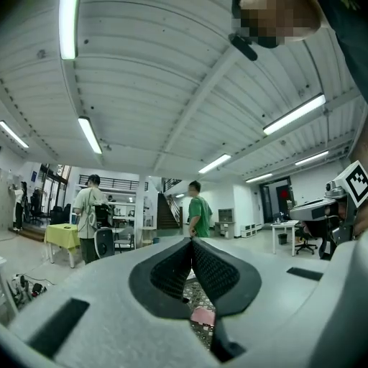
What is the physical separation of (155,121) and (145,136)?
0.573 m

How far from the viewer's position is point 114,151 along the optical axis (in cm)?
282.0

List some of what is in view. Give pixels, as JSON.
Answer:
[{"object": "pink cloth", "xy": [202, 315]}]

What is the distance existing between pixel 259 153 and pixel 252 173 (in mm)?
1663

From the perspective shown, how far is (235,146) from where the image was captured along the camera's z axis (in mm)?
2707

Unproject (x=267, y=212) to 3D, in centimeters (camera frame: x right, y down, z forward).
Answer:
(451.8, 156.1, 494.3)

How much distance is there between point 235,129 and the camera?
6.820ft

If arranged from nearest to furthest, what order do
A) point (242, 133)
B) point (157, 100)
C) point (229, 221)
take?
point (157, 100), point (242, 133), point (229, 221)

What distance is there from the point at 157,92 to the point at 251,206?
569.6 cm

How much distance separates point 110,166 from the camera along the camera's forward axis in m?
3.465

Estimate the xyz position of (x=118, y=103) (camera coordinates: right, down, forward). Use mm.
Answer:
(-1098, -1349, 1429)

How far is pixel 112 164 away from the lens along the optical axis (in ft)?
11.536

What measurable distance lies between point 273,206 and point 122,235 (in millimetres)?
6721

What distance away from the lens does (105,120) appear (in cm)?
172.3

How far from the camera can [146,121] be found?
6.239 ft

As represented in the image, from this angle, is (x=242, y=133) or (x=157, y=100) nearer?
(x=157, y=100)

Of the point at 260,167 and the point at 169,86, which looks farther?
the point at 260,167

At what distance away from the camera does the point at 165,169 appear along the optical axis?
4182 millimetres
